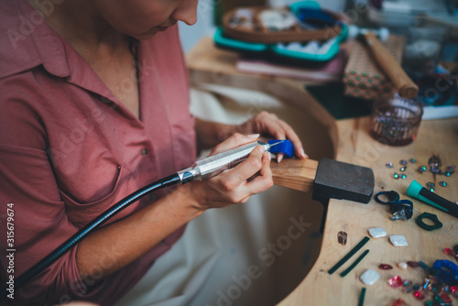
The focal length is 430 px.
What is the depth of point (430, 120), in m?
0.828
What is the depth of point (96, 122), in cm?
66.0
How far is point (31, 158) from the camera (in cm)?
58.7
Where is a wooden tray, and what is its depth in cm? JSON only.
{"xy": [276, 35], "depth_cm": 98.5}
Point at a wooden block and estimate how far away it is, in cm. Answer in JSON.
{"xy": [295, 173], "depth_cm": 67.5}
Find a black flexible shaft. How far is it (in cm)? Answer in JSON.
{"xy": [92, 227], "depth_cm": 59.1}
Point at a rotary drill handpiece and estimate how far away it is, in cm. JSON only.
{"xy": [220, 162], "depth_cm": 62.0}
